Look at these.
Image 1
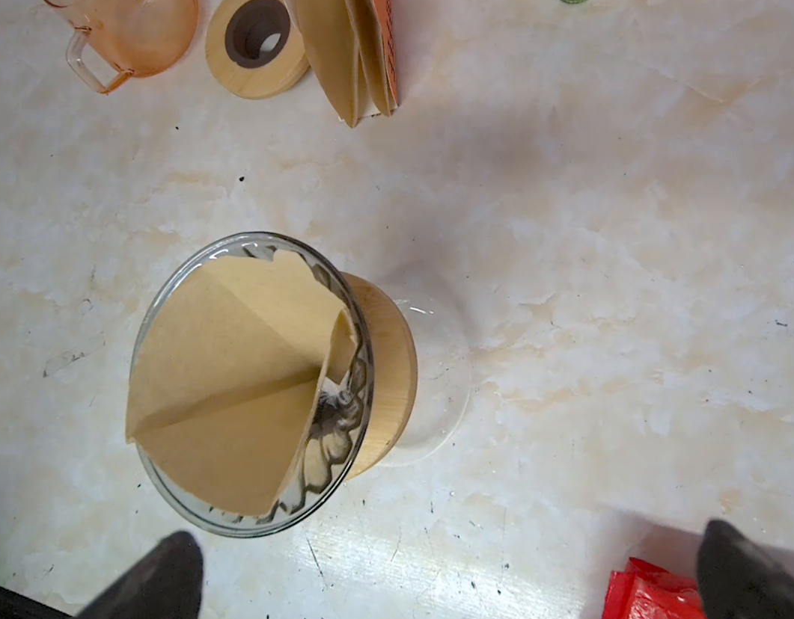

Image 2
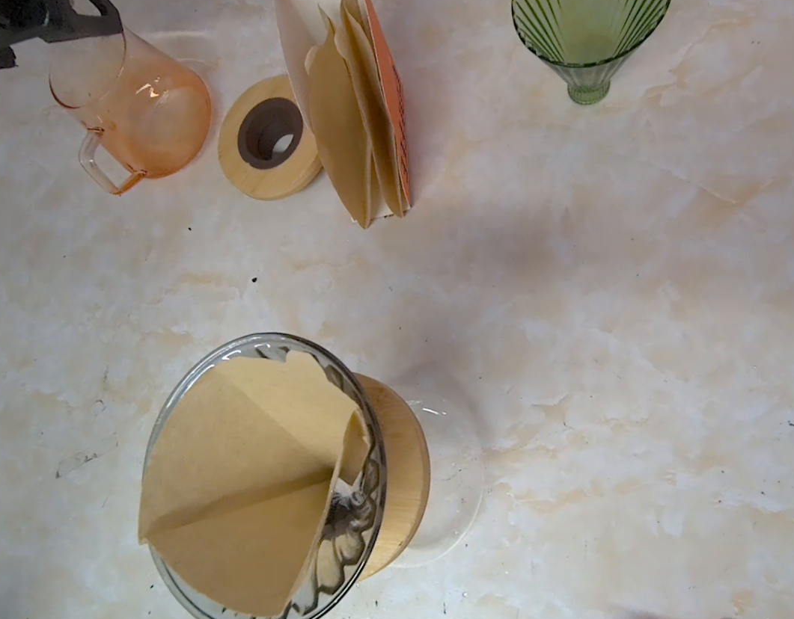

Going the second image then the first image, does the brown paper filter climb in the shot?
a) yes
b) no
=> a
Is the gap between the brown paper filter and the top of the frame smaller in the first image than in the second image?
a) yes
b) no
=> a
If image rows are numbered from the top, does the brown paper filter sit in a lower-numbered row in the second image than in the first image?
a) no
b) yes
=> a
